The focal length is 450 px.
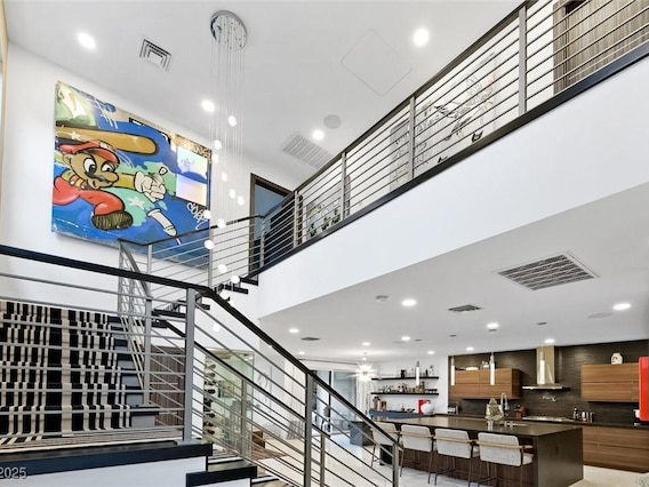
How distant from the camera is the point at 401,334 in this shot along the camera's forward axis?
897 centimetres

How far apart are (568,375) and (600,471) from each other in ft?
8.21

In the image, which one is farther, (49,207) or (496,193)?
(49,207)

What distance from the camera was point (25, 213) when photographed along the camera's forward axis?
19.6ft

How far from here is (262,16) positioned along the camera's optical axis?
586 cm

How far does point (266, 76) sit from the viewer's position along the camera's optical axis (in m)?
7.02

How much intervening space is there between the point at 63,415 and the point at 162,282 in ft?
4.68

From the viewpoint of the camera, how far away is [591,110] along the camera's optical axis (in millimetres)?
2907

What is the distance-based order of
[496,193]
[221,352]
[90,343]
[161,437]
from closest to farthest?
[161,437], [496,193], [90,343], [221,352]

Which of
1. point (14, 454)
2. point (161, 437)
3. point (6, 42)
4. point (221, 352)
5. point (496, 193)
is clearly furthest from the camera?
point (221, 352)

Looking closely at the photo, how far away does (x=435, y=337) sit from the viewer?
9.59 meters

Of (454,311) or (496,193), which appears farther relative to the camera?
(454,311)

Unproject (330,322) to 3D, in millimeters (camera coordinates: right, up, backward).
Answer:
(107, -1327, -7578)

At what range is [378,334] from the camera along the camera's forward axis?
8.95 m

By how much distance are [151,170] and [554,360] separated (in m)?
10.3

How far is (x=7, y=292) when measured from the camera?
559 cm

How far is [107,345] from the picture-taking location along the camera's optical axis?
4.69 meters

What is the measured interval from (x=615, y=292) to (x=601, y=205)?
3085mm

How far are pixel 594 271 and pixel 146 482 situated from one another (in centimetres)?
431

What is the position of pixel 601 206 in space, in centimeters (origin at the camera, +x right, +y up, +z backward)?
(181, 24, -294)

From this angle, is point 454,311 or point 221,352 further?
point 221,352

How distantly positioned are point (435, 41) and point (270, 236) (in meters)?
4.32

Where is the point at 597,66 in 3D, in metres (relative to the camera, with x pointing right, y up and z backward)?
(3.09, 2.00, -5.10)
